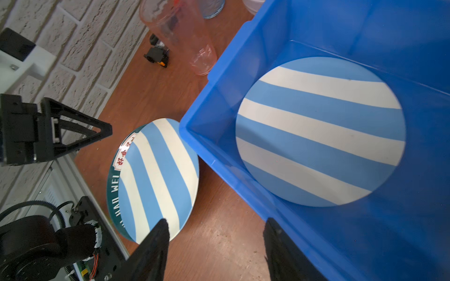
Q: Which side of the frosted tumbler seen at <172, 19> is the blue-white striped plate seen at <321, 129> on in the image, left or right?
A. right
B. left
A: A
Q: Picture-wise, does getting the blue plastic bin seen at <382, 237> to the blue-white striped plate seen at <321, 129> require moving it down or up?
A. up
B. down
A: A
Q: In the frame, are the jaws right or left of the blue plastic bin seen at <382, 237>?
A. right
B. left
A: B
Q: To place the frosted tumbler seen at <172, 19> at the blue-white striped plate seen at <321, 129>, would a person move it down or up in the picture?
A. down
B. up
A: A
